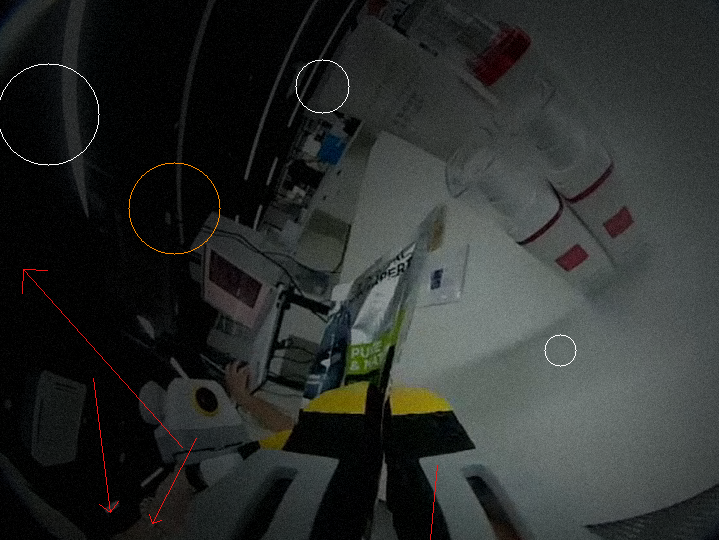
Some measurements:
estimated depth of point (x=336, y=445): 2.8 inches
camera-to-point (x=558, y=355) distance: 5.3 inches
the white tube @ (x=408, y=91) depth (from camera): 4.7 inches
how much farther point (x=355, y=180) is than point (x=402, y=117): 102.4 inches
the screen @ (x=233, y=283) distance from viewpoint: 28.6 inches
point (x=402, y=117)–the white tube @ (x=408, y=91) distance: 0.6 inches
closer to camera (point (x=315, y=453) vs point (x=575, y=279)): point (x=315, y=453)
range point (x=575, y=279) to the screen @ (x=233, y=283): 30.6 inches
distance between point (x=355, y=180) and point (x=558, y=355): 109.5 inches
